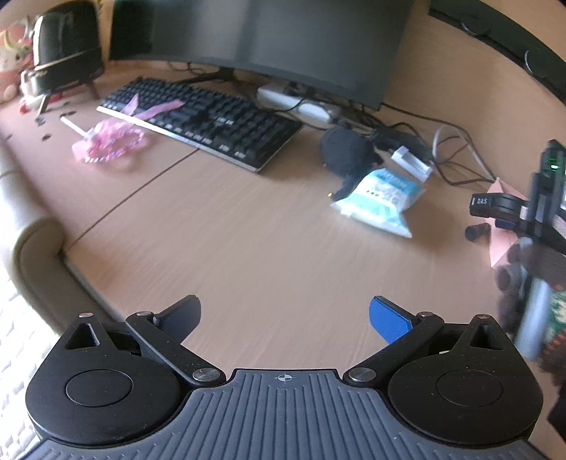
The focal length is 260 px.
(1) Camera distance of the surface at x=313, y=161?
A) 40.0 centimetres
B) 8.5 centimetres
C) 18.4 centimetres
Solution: A
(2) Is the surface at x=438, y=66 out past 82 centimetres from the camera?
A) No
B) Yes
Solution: A
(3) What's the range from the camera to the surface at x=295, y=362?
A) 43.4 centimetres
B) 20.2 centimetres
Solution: B
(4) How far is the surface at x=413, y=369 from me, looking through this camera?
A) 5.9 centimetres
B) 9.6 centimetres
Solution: A
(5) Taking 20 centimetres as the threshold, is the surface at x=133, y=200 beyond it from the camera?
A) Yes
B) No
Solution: A
